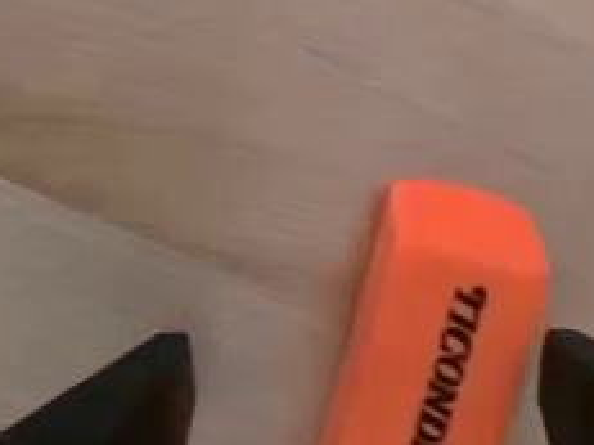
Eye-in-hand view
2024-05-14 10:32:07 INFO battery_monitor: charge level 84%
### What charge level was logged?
The logged charge level was 84%.

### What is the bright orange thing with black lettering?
an eraser

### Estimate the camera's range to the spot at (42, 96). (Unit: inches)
About 3.9 inches

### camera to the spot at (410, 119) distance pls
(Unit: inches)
About 4.2 inches

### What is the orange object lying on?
a wooden-looking surface

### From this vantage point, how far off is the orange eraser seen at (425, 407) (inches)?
About 4.0 inches

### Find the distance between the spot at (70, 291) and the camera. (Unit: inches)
About 4.1 inches

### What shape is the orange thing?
It is a long block with rounded corners.

